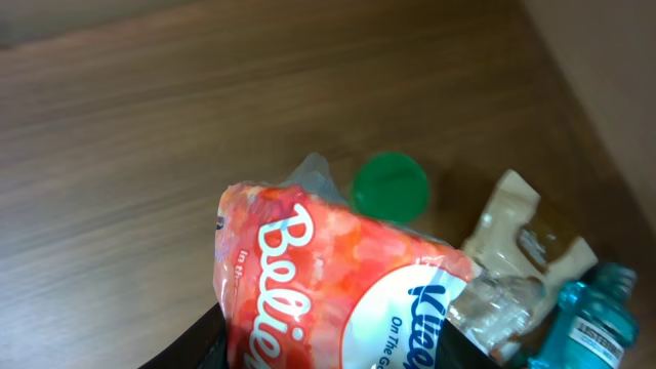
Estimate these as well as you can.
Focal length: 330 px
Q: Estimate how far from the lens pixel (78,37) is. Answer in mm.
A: Approximately 383 mm.
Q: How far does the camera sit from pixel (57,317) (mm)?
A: That's 314 mm.
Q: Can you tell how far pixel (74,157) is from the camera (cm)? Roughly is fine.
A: It's 35 cm away.
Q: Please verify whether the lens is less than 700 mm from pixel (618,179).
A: yes
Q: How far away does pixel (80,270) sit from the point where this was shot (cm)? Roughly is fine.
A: Its depth is about 33 cm.
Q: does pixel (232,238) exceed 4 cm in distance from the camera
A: yes
